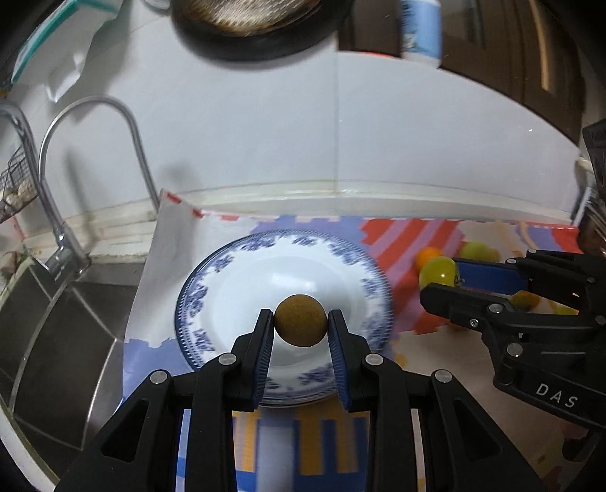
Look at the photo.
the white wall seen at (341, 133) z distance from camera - 0.271 metres
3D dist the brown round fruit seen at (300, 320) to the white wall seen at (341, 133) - 0.256 metres
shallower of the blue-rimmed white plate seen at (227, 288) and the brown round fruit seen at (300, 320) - the brown round fruit
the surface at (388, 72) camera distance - 0.208 metres
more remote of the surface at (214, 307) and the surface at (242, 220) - the surface at (242, 220)
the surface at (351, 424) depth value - 0.139 metres
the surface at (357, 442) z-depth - 0.127 metres
